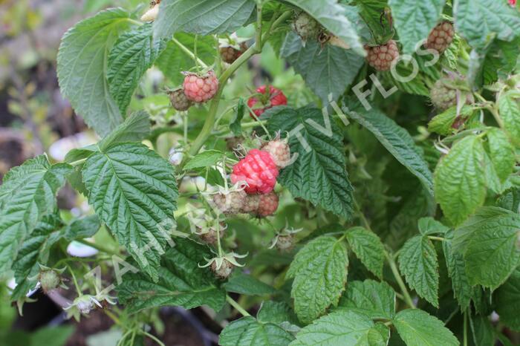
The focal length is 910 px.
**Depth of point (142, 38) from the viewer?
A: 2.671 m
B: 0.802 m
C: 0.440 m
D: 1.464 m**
C: 0.440 m

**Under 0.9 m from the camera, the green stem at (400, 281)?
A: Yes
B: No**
A: Yes

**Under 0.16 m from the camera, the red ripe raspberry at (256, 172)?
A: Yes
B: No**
B: No

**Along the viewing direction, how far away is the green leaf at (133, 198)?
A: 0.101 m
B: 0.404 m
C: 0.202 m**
B: 0.404 m

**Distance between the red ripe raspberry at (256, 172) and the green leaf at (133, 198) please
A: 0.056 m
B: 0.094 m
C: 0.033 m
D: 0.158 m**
A: 0.056 m

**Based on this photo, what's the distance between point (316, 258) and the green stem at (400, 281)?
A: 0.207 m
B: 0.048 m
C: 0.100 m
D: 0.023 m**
B: 0.048 m

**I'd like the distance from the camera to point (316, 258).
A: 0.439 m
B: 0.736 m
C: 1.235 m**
A: 0.439 m

